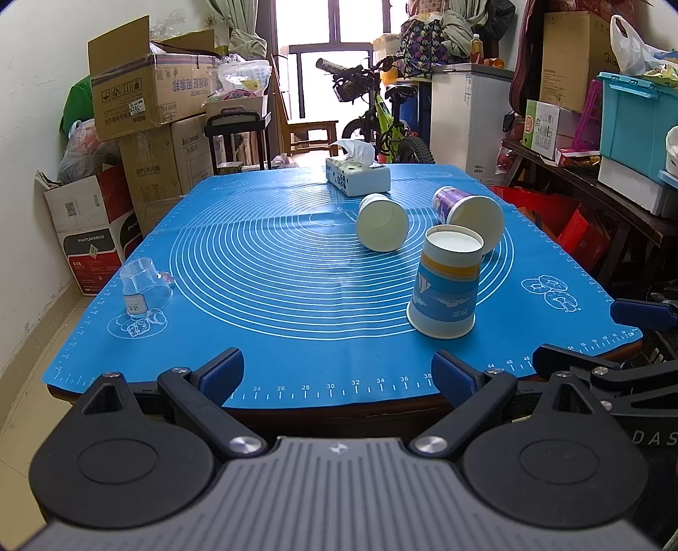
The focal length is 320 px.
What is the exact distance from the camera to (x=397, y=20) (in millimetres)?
2343

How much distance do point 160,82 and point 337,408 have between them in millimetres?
939

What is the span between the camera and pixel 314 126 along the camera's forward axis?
6.305 feet

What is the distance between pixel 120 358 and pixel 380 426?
0.248 metres

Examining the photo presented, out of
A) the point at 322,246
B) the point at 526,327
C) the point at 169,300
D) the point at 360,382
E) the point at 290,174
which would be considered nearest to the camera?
the point at 360,382

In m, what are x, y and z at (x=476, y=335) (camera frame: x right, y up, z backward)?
(0.124, -0.053, -0.268)

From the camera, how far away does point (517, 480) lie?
43mm

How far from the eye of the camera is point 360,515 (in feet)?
0.134

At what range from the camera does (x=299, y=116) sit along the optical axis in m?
2.896

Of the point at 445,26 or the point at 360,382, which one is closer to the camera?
the point at 360,382

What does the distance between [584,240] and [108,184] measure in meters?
1.566

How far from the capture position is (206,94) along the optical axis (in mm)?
930

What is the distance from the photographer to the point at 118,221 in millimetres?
916

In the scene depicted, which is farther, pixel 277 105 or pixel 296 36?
pixel 296 36

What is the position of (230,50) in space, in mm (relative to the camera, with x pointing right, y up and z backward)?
(-661, 1363, -1453)

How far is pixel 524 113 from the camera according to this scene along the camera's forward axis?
43.48 inches

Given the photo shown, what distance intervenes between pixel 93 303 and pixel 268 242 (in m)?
0.259

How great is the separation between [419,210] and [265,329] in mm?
339

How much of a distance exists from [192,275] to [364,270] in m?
0.213

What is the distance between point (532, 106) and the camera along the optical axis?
37.50 inches

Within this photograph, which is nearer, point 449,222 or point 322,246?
point 449,222

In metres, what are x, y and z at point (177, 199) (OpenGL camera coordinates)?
(-0.531, 0.254, -0.914)

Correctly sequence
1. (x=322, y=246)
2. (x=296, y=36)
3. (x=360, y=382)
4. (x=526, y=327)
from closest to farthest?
(x=360, y=382)
(x=526, y=327)
(x=322, y=246)
(x=296, y=36)
